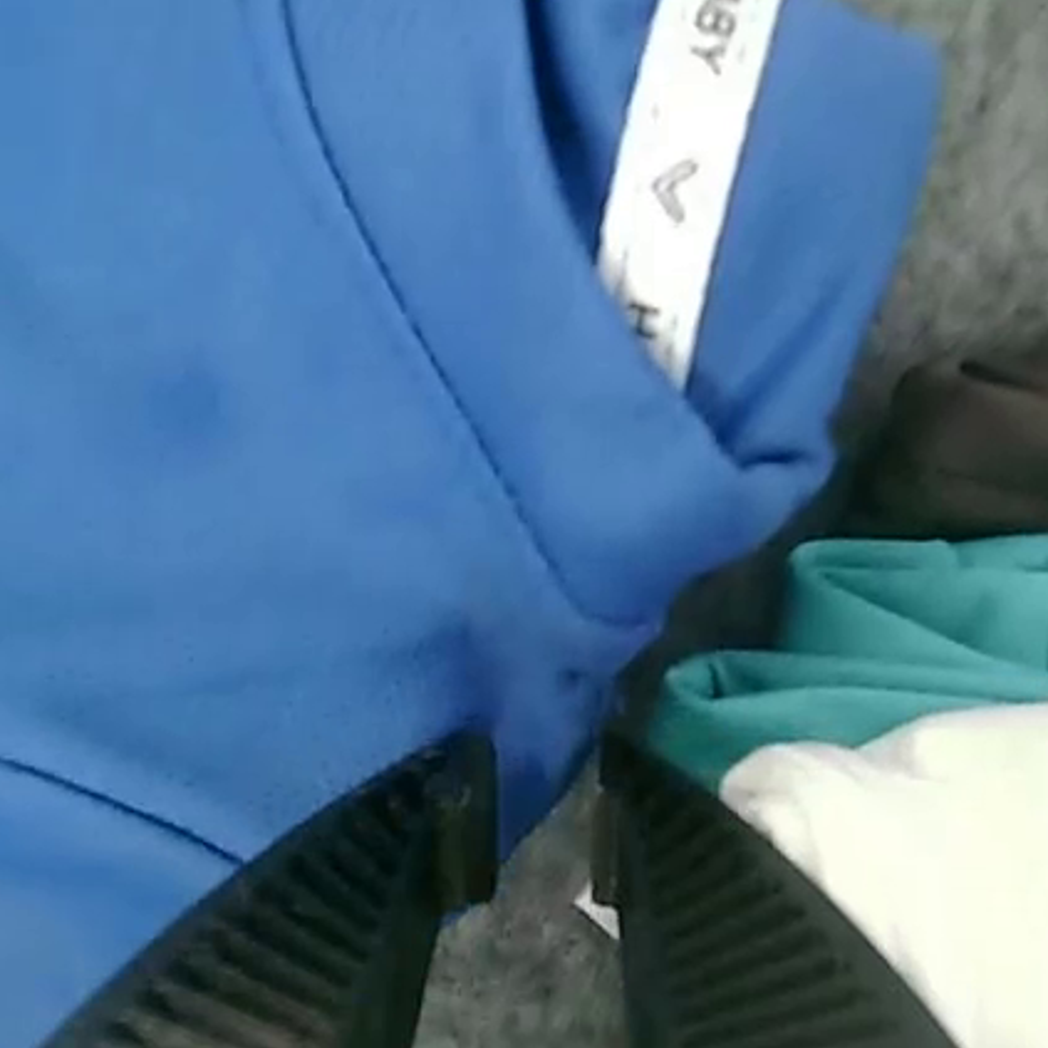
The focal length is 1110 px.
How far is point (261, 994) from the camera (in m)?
0.089
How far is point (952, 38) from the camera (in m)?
0.132
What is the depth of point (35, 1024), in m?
0.131
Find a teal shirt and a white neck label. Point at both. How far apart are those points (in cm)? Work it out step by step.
Teal shirt: at (905, 630), depth ≈ 12.1 cm
White neck label: at (702, 68), depth ≈ 11.4 cm
Offset across the image ≈ 6.2 cm
Depth offset = 12.1 − 11.4 = 0.7 cm
Straight-line distance = √(offset across the image² + depth offset²) = √(6.2² + 0.7²) = 6.2 cm
